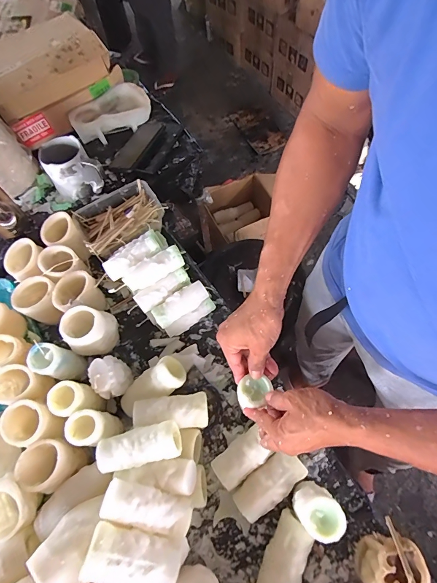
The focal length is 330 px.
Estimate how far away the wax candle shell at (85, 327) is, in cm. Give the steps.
Opposite edges: (59, 330), (119, 330)
Real size: about 10.4 cm
Size in the image = 119 - 59 = 60 px
Depth = focal length * real size / size in the image = 330 * 10.4 / 60 = 57.2 cm
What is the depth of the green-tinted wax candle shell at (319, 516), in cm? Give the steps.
Opposite edges: (296, 486), (340, 539)
Real size: about 9.4 cm
Size in the image = sqrt((340 - 296)^2 + (539 - 486)^2) = 69 px
Depth = focal length * real size / size in the image = 330 * 9.4 / 69 = 45.0 cm
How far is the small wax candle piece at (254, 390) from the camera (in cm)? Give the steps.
Opposite edges: (236, 389), (273, 389)
Real size: about 5.3 cm
Size in the image = 273 - 236 = 37 px
Depth = focal length * real size / size in the image = 330 * 5.3 / 37 = 47.3 cm
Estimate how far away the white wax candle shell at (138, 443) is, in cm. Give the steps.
Opposite edges: (95, 457), (181, 436)
Real size: about 12.6 cm
Size in the image = sqrt((181 - 95)^2 + (457 - 436)^2) = 89 px
Depth = focal length * real size / size in the image = 330 * 12.6 / 89 = 46.7 cm
